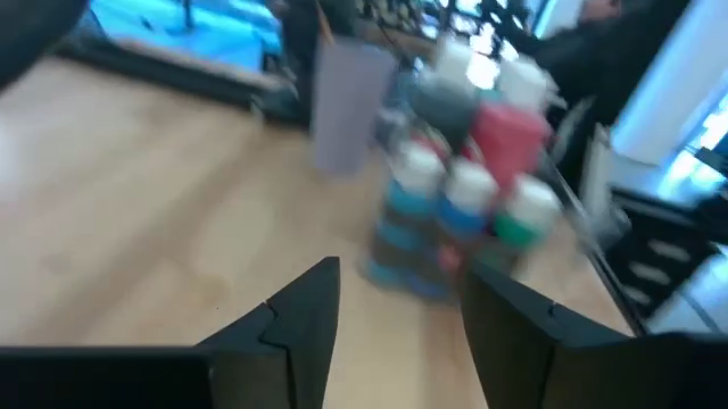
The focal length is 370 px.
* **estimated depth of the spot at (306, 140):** 18.7 inches
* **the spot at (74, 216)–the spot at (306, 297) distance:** 10.9 inches
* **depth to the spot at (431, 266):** 10.4 inches
